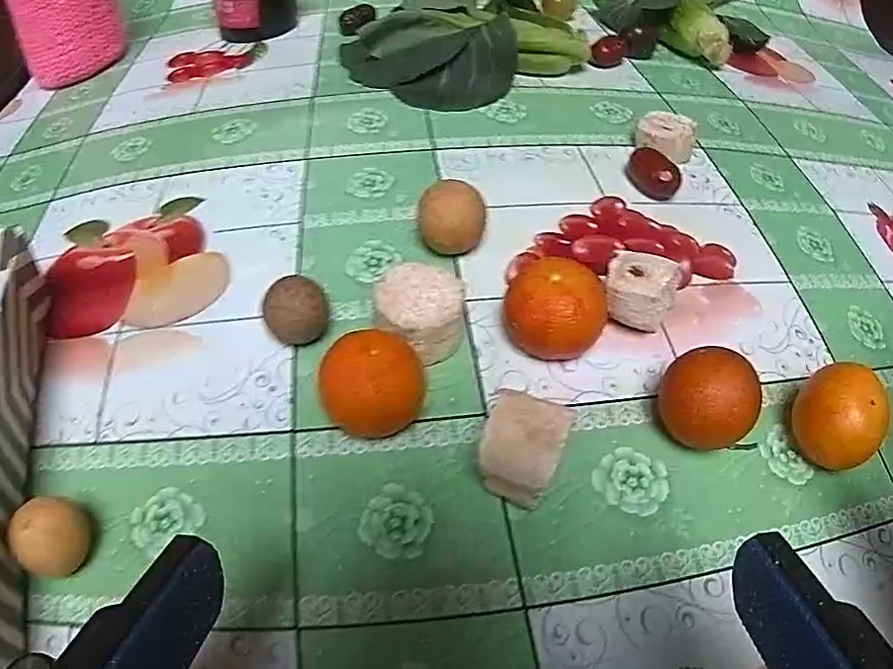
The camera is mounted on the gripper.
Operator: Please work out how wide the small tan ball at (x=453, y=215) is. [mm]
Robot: 24 mm
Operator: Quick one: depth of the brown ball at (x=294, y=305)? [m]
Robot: 0.182 m
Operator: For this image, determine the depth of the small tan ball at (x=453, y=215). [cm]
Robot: 20.8 cm
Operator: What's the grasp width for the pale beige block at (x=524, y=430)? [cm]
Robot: 2.0 cm
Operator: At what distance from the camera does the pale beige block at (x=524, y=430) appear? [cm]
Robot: 15.2 cm
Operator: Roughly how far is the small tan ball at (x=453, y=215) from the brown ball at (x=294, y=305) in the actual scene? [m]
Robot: 0.064 m
